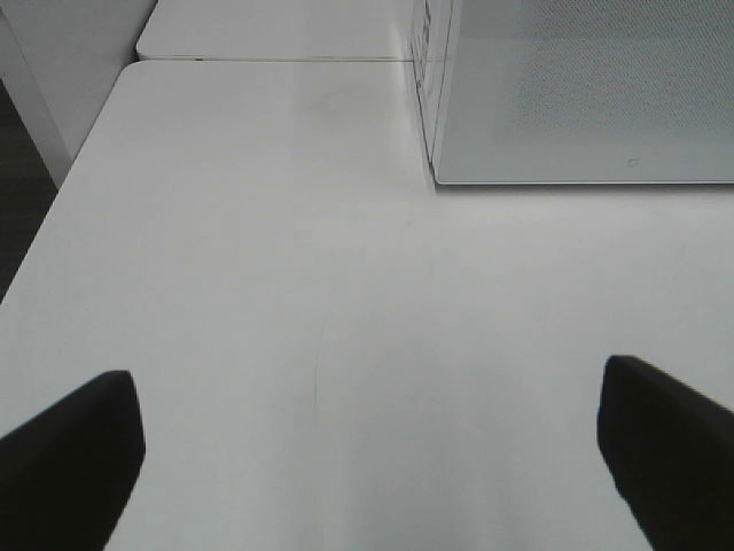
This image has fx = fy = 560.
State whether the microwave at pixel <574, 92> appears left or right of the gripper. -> right
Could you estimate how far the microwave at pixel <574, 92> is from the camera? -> around 46.2 cm
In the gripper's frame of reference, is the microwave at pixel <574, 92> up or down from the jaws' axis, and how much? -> up by 2.8 cm
